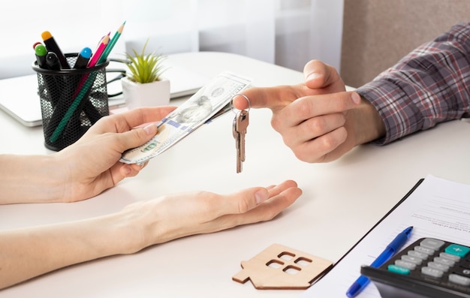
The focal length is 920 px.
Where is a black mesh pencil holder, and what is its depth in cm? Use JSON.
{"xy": [70, 101], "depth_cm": 95.6}
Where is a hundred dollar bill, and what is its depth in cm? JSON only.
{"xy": [190, 115], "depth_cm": 92.3}
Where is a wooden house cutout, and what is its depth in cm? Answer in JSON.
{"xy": [281, 269], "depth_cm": 75.6}
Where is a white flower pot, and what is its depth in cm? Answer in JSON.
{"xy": [146, 93], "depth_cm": 105.2}
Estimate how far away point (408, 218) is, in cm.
81.9
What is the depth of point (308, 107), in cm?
90.0
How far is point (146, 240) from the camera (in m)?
0.784
